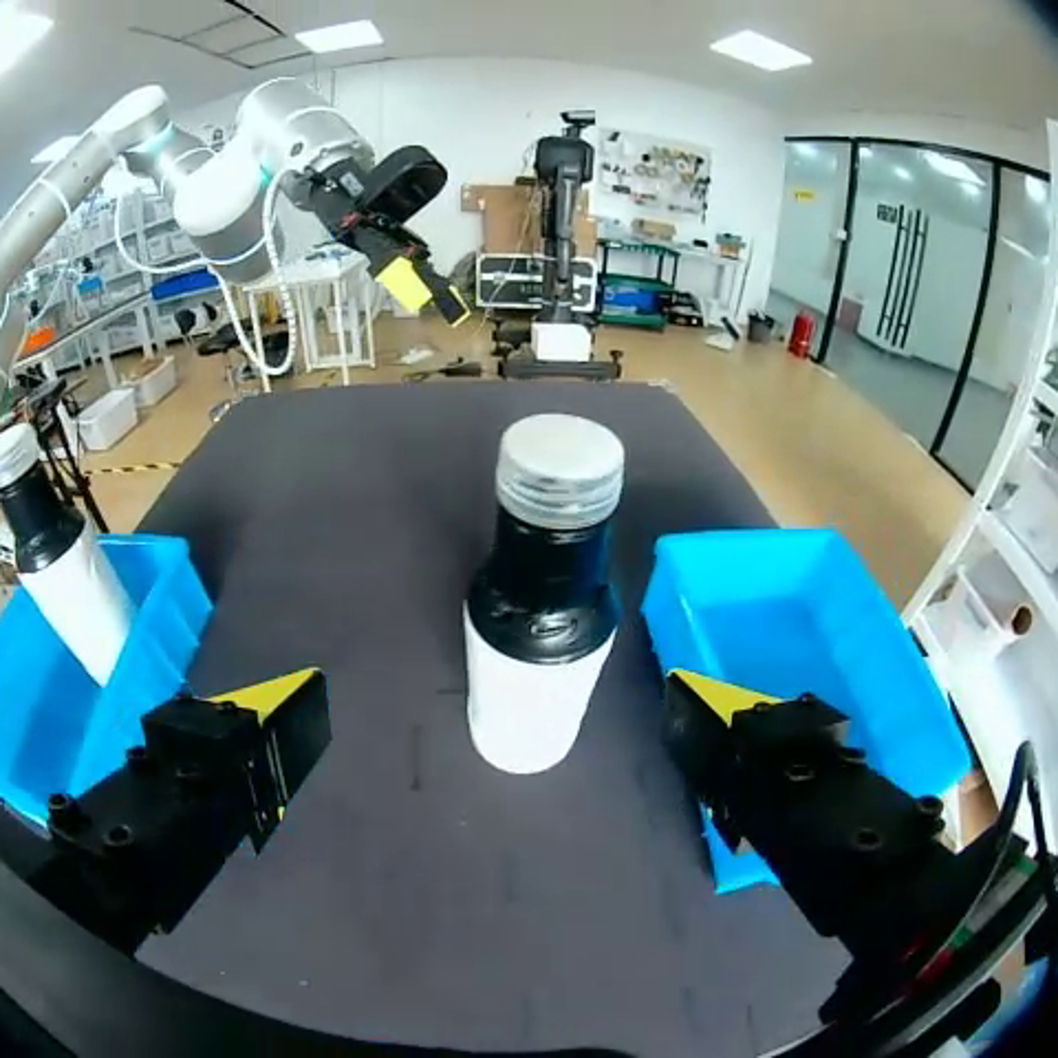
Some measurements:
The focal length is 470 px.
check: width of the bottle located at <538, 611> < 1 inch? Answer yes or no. No
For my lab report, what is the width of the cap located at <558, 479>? 1.5 inches
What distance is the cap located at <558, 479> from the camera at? 5.3 inches
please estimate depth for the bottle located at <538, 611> 6.4 inches
